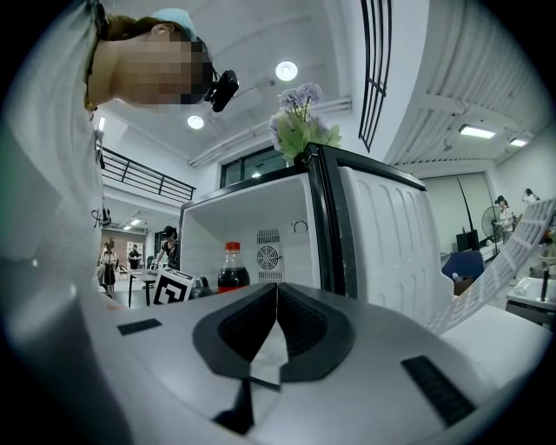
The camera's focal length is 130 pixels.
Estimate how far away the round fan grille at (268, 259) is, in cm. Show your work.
Real size: about 8.2 cm
Edges: (268, 246), (268, 269)
Size in the image = 269 - 246 = 23 px
Distance = focal length * real size / size in the image = 130 * 8.2 / 23 = 46.3 cm
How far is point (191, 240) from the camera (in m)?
0.364
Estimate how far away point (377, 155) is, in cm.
216.3
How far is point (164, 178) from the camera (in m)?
3.600
